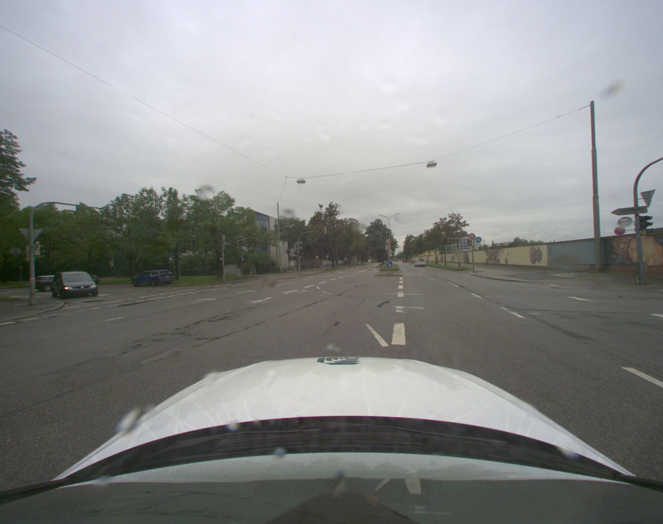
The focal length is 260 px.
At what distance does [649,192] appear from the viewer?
37.4 ft

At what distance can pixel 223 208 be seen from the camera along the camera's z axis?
2773 centimetres

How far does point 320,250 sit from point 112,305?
58177 millimetres

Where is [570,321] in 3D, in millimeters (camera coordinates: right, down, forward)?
(5453, 1339, 5843)

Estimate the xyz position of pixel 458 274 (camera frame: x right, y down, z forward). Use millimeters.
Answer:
(11669, 1120, 23693)

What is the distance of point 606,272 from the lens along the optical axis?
1638 centimetres

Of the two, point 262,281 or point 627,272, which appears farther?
point 262,281

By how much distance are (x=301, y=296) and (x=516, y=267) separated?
25801 mm

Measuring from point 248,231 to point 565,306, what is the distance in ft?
113

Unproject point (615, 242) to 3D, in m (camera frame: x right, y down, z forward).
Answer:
(17.91, -1.22, 16.01)

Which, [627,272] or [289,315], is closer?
[289,315]

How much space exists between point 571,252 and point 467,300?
18.0 meters

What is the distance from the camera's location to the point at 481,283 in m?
15.3

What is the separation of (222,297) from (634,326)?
14.3 meters

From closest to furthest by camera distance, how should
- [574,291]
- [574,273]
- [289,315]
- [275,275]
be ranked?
[289,315]
[574,291]
[574,273]
[275,275]

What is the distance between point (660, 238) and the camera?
1333 centimetres

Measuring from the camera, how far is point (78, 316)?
9.93 meters

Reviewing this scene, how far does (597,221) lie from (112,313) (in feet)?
90.5

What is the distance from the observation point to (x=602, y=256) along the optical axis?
16831 mm

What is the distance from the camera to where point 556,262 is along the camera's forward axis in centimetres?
2201

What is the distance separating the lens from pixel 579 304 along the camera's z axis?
303 inches

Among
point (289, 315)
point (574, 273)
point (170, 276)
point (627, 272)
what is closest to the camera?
point (289, 315)

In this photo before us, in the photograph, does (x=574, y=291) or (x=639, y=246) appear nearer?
(x=574, y=291)
